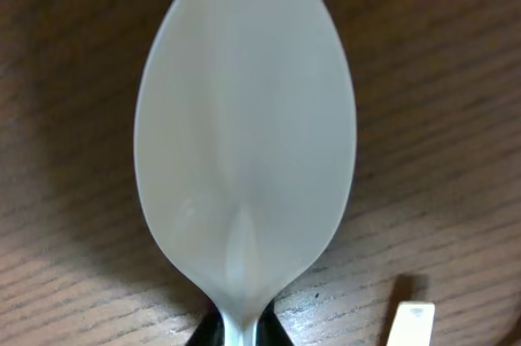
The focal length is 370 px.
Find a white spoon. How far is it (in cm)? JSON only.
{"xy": [245, 132], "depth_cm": 7.1}
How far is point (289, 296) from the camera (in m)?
0.091
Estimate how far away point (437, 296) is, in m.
0.091
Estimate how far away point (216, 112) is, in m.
0.070
